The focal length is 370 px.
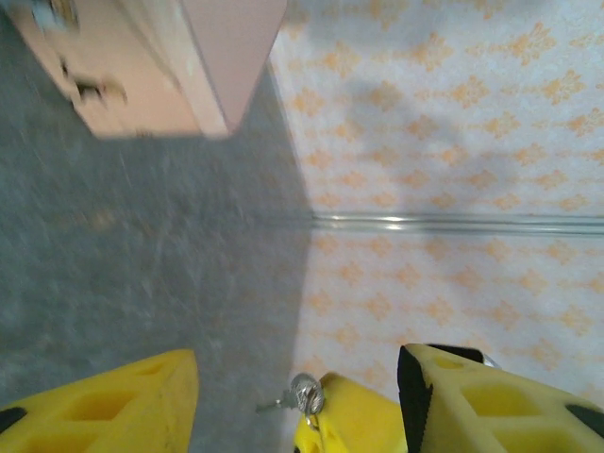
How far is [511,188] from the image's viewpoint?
729 millimetres

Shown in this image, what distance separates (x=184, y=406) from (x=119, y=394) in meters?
0.014

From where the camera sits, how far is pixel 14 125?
169 mm

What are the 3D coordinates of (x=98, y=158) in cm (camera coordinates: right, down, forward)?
(-11.8, -4.1, 21.8)

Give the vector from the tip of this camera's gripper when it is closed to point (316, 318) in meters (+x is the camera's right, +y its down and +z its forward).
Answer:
(0.041, 0.163, 0.713)

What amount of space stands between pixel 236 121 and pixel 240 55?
0.037 metres

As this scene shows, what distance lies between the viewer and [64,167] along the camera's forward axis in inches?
7.70

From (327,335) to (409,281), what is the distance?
0.213 metres

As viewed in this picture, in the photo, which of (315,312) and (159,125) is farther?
(315,312)

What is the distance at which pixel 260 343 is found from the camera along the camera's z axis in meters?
0.520

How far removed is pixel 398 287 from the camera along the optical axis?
80.7cm

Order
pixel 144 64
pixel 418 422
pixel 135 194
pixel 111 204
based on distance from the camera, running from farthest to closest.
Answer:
pixel 135 194, pixel 111 204, pixel 144 64, pixel 418 422

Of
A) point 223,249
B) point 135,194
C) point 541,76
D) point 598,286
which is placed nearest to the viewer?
point 135,194

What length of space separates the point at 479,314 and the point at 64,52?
0.792m

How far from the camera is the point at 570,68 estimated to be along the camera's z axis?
0.498 meters

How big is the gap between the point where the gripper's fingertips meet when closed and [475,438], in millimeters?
47

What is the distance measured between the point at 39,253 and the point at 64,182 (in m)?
0.039

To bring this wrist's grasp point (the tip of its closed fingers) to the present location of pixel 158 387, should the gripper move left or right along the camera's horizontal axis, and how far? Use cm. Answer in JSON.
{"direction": "left", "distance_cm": 2.8}

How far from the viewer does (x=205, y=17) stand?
16.5 centimetres

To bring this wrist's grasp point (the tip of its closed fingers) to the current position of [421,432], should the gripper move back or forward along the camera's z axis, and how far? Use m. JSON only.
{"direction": "back", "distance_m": 0.018}

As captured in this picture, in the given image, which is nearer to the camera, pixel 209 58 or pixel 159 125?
pixel 209 58

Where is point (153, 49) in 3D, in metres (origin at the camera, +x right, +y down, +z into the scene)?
(-0.063, -0.078, 0.161)

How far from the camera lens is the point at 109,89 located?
18.4cm

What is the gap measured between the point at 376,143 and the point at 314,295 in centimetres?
36.0

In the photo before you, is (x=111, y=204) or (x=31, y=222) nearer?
(x=31, y=222)

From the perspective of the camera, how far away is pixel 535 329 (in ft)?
2.342

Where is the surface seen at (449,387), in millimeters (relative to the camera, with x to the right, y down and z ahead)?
(28, 30, 68)
